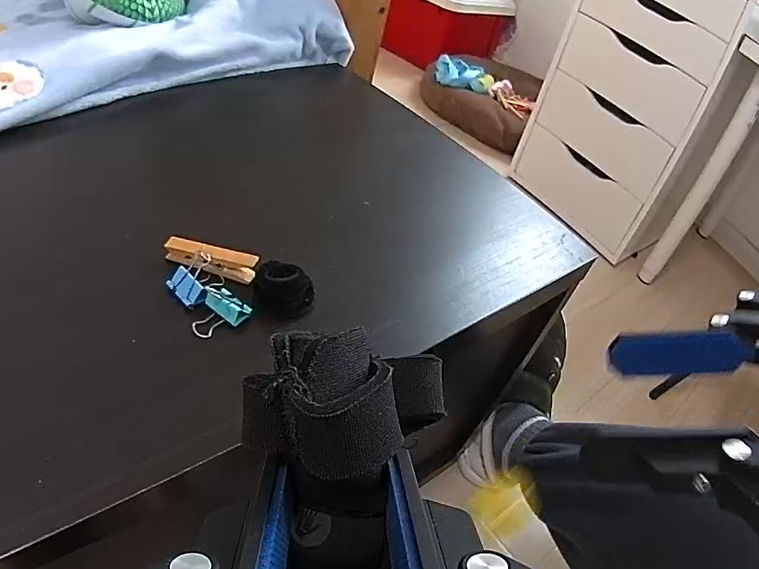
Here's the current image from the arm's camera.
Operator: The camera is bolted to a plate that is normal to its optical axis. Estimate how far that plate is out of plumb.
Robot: 43°
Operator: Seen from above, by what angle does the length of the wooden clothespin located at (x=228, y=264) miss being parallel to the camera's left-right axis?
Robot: 10°
